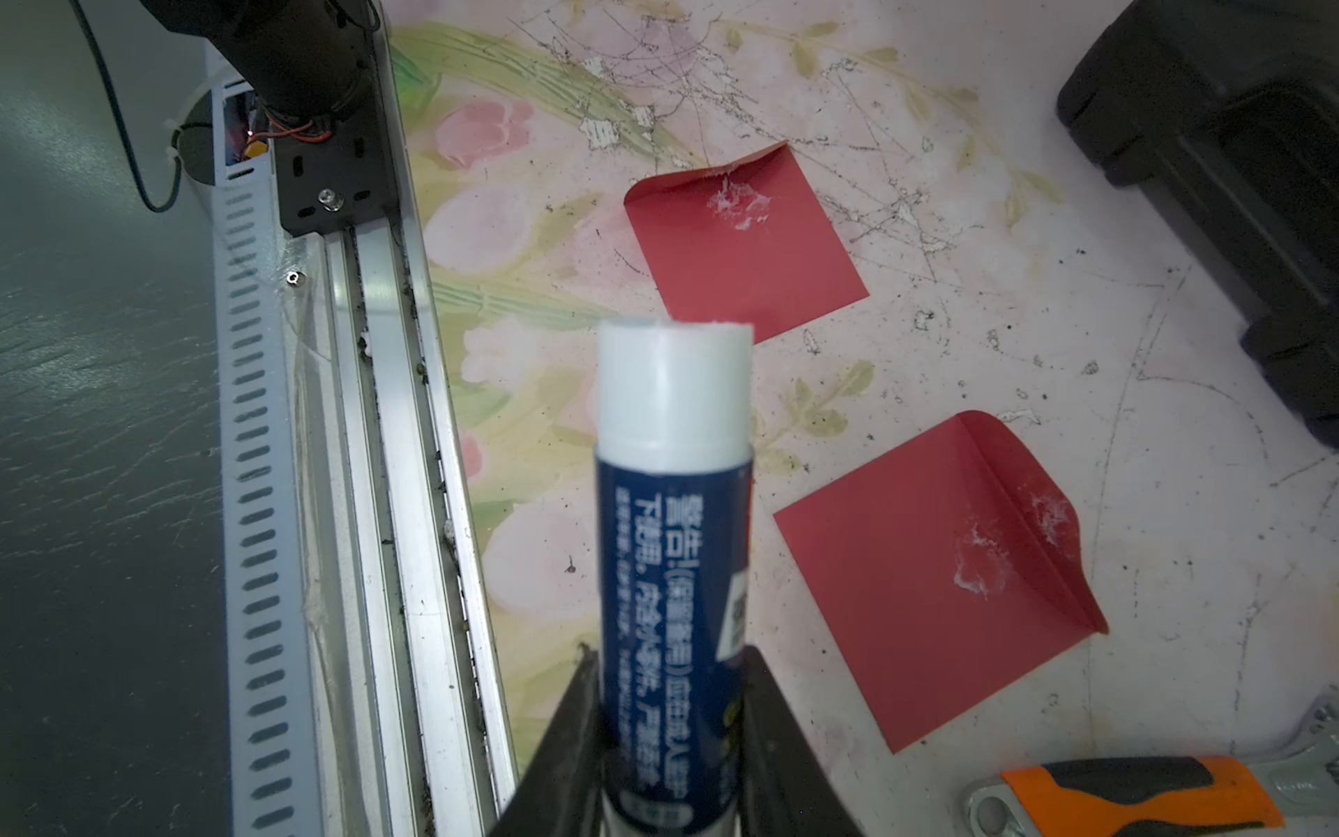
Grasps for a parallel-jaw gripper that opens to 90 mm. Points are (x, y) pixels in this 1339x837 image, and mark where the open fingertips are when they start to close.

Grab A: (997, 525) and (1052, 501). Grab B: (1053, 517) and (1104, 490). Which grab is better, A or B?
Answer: A

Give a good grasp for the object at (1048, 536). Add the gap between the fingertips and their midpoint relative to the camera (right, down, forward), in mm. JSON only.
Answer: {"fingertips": [[988, 544], [1050, 459]], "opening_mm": 53, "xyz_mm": [172, 41, 226]}

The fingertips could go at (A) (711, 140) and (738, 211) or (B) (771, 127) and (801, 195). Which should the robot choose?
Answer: A

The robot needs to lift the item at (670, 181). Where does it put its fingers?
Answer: [[695, 163], [711, 204]]

